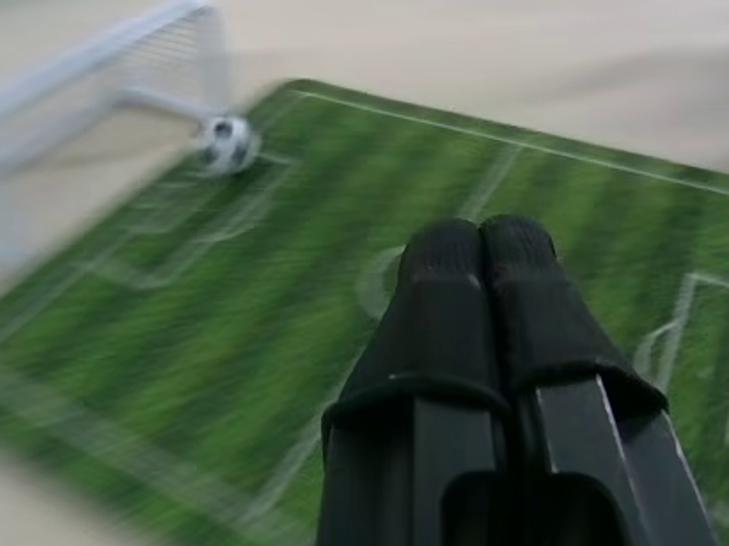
<question>check: width of the soccer ball located at column 229, row 146 < 1 centimetre? Return a boolean.</question>
<answer>false</answer>
<question>I want to know how far the soccer ball located at column 229, row 146 is from the camera. [cm]</question>
<answer>27.8</answer>
